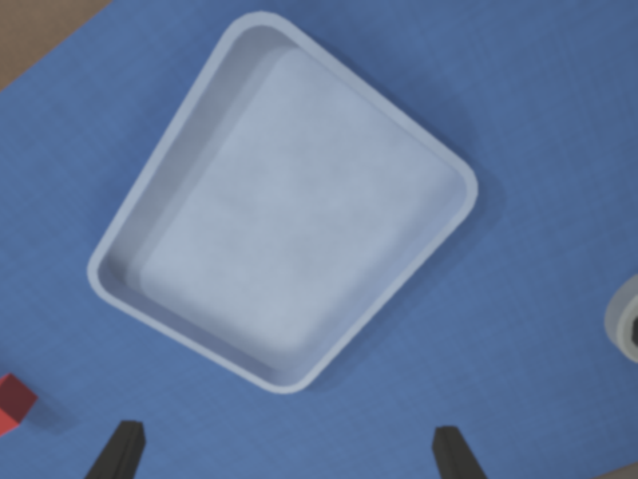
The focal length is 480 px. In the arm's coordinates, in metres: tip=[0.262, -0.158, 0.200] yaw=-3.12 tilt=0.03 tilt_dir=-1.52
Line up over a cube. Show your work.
Cube: pixel (0, 407)
Where the gripper would land: (294, 177)
Gap right in the image ≈ -0.242 m
Gap up in the image ≈ -0.196 m
Image right, in the arm's axes = (cos(yaw), sin(yaw)) = (cos(-3.12), sin(-3.12)) = (-1.000, -0.022)
Image up, in the arm's axes = (-sin(yaw), cos(yaw)) = (0.022, -1.000)
Move = gap right * image right + gap up * image up = -0.242 * (-1.000, -0.022) + (-0.196) * (0.022, -1.000) = (0.238, 0.201) m
New position = tip + move = (0.262, -0.158) + (0.238, 0.201) = (0.500, 0.043) m
Distance to move = sqrt(0.238^2 + 0.201^2) = 0.312 m
Lined up before moving (within 0.02 m)? 0.312 >= 0.02, so no
